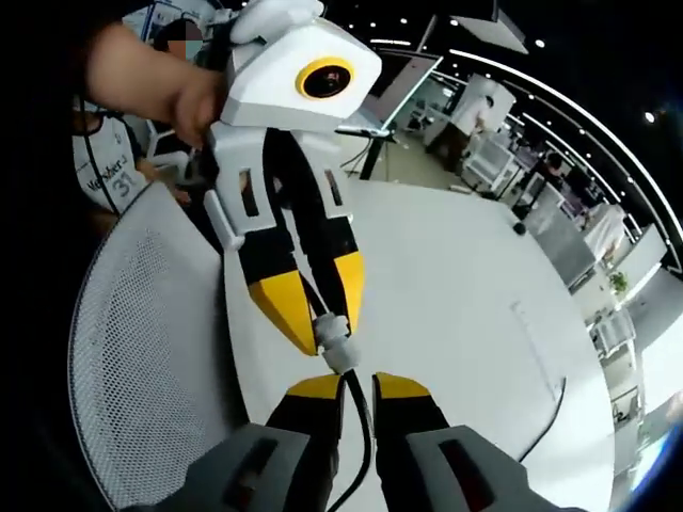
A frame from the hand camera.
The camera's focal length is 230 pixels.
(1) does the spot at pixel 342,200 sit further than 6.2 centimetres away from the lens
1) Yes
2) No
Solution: 1) Yes
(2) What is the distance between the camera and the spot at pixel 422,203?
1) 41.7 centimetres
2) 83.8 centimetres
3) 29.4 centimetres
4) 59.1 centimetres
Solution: 4) 59.1 centimetres
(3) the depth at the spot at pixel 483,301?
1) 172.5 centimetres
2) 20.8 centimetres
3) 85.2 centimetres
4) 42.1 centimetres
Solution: 4) 42.1 centimetres
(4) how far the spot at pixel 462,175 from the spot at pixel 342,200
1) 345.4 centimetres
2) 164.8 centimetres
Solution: 1) 345.4 centimetres
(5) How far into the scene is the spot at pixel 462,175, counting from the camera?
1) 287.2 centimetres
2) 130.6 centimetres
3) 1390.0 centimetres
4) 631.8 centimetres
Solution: 1) 287.2 centimetres
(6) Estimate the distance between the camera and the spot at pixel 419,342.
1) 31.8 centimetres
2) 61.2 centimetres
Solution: 1) 31.8 centimetres
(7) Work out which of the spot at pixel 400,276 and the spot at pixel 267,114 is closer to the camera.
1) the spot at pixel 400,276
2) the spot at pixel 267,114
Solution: 2) the spot at pixel 267,114
